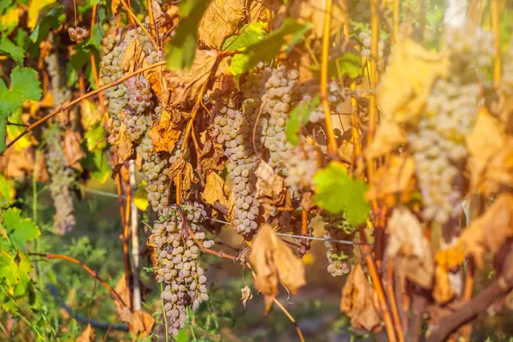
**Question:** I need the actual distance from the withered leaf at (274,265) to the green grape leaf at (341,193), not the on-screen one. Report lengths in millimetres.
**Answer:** 135

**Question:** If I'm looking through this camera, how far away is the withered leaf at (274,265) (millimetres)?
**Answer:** 1021

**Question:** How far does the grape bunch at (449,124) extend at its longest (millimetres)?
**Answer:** 229

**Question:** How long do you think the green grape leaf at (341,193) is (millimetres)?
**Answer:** 87

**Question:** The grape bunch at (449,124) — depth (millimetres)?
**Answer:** 883

